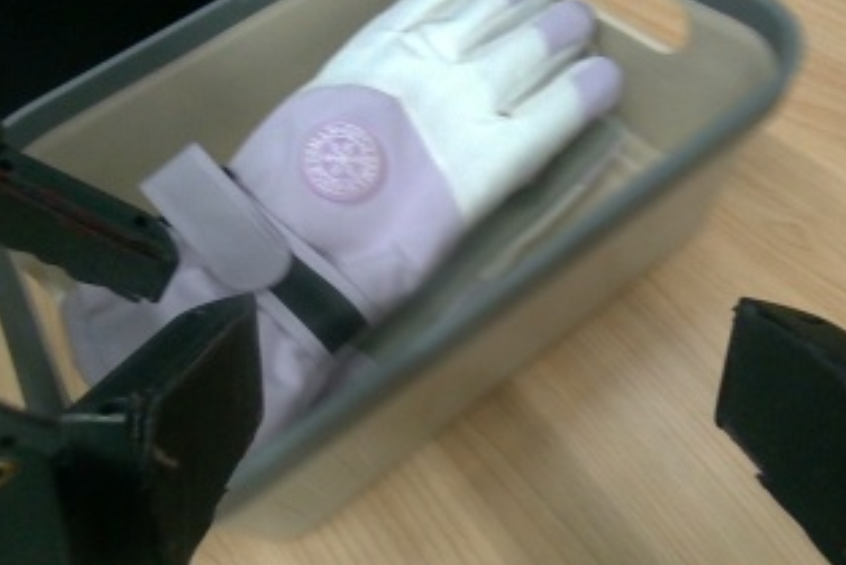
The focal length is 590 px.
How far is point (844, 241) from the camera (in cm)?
24.5
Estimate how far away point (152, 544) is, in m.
0.066
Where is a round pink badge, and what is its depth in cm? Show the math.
Position in the image: (341, 155)
Edge pixels: (304, 162), (382, 162)
Size in pixels = 382 - 304 = 78 px
Real size ≈ 2.8 cm
Depth = focal length * real size / size in pixels = 590 * 2.8 / 78 = 21.2 cm
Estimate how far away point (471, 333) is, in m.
0.161
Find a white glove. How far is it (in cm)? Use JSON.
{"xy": [428, 141], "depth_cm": 21.7}
